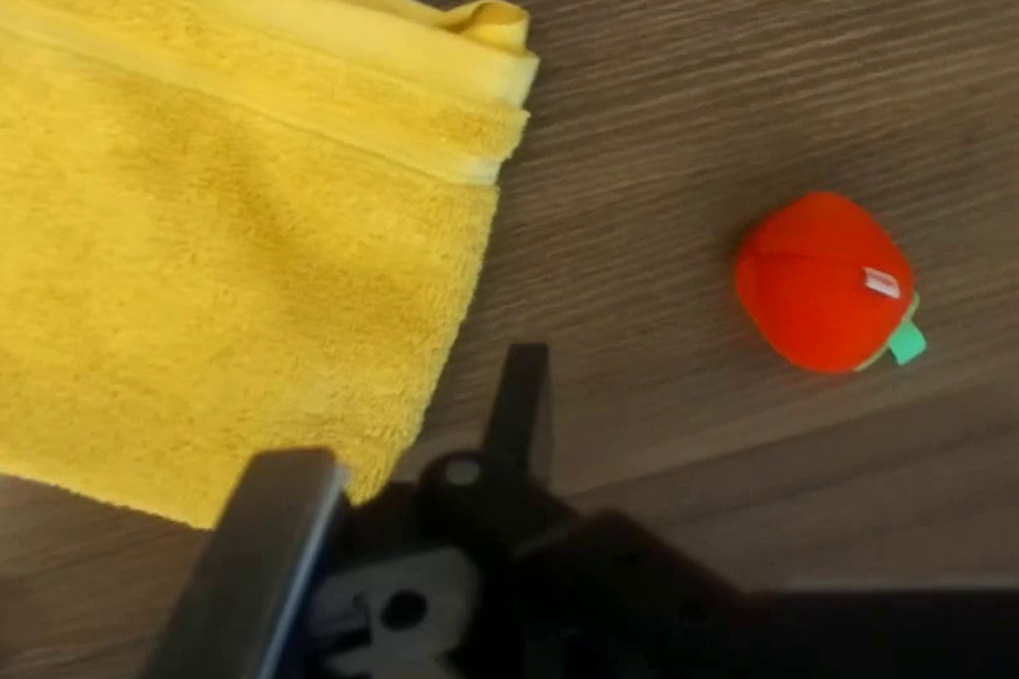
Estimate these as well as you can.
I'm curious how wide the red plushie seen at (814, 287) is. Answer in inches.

about 1.9 inches

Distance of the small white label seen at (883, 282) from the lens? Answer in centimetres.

about 27.2 centimetres

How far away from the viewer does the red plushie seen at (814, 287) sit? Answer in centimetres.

about 27.6 centimetres

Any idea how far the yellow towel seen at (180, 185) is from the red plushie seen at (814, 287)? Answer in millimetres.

about 188 millimetres

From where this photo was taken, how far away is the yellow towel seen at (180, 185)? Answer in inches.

about 10.7 inches

